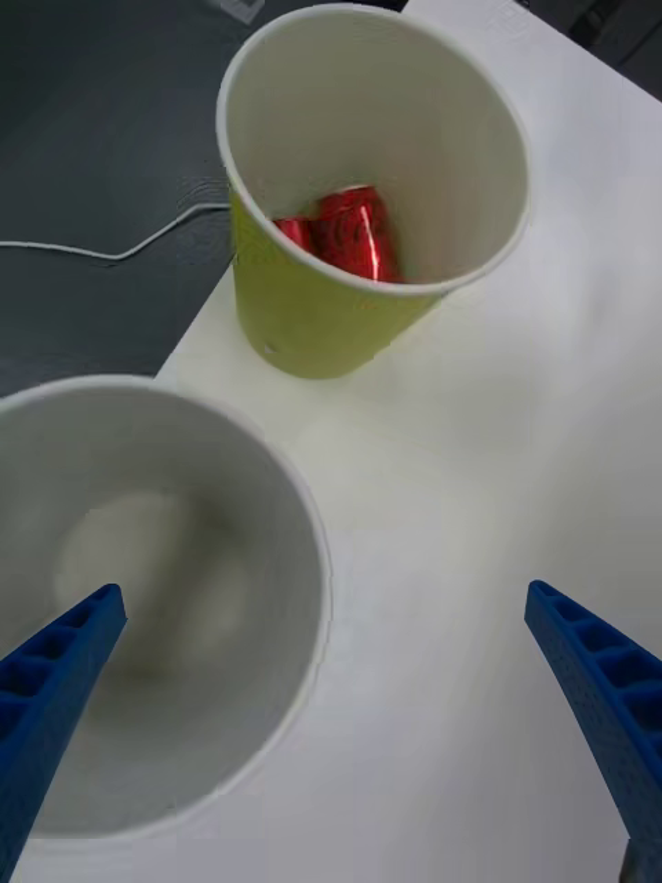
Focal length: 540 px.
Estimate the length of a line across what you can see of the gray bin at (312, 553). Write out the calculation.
True size ≈ 20.2 cm
Edges: (164, 389), (164, 820)
Size in pixels = 820 − 389 = 431 px
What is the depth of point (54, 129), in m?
1.366
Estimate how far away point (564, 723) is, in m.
0.521
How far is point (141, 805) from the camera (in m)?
0.253
